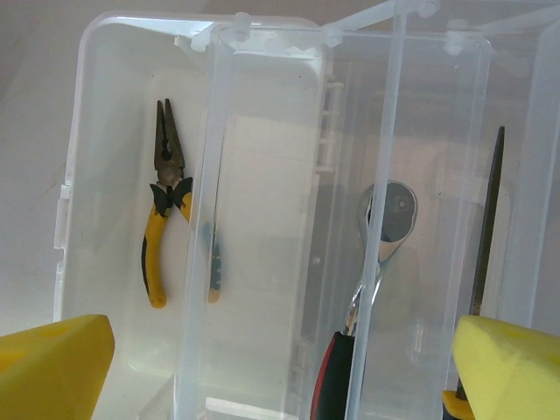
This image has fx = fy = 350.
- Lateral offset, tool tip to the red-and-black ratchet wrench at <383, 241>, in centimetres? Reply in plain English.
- The sideways correction needed to align the end effector with the red-and-black ratchet wrench at <383, 241> is 4.9 centimetres to the right.
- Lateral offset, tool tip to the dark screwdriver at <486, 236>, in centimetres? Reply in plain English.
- The sideways correction needed to align the end effector with the dark screwdriver at <486, 236> is 8.4 centimetres to the right.
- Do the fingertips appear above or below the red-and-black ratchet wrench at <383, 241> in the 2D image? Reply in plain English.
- The fingertips appear below the red-and-black ratchet wrench at <383, 241> in the 2D image.
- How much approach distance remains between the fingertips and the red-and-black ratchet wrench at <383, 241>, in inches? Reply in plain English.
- In the pointing direction, the distance still to close between the jaws and the red-and-black ratchet wrench at <383, 241> is 2.9 inches.
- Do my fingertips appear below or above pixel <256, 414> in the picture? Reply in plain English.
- In the picture, the fingertips are above pixel <256, 414>.
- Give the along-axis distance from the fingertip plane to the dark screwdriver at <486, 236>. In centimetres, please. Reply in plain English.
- The forward offset of the dark screwdriver at <486, 236> from the gripper's fingertips along the gripper's axis is 5.3 centimetres.
